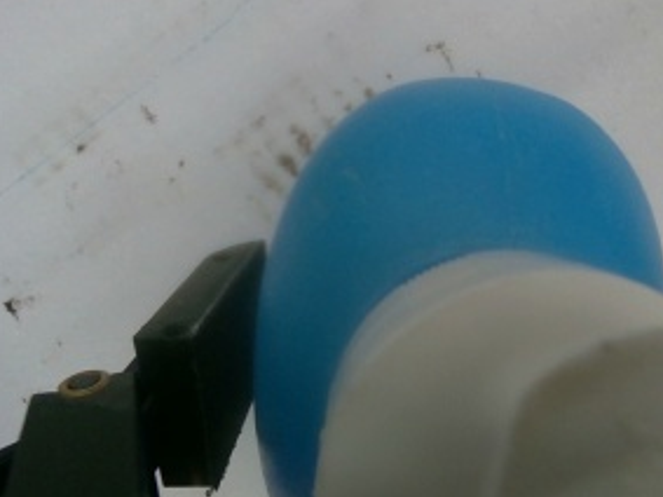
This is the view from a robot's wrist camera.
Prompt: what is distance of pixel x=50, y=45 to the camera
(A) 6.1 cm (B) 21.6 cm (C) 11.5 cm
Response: B

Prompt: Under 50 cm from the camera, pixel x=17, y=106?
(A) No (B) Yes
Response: B

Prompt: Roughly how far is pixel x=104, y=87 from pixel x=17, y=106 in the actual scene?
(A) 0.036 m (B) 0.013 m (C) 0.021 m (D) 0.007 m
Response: A

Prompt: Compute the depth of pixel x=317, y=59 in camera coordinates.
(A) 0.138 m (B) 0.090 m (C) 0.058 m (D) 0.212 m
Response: D

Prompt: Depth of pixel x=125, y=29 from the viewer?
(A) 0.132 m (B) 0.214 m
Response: B

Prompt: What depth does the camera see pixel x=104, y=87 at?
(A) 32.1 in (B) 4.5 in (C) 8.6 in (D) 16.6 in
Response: C

